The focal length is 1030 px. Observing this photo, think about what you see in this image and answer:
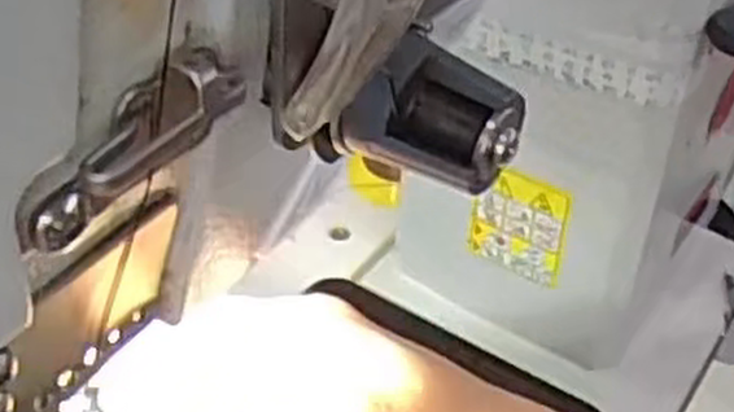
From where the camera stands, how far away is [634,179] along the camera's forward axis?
1.401ft

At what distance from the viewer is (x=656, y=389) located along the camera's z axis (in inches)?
20.06

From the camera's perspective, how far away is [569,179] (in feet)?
1.467

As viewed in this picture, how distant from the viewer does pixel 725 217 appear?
59.3cm

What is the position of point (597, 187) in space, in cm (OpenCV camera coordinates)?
(9.9, -0.8, 43.8)

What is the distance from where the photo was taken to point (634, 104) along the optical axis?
0.408 metres

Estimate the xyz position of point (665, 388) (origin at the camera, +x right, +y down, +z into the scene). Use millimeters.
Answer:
(150, 92, 511)

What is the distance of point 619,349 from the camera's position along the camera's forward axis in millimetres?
523

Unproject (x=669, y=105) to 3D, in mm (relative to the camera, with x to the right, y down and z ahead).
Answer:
(123, -41, 407)

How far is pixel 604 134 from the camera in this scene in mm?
422

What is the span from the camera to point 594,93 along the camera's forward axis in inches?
16.40

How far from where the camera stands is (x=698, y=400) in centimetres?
50.2
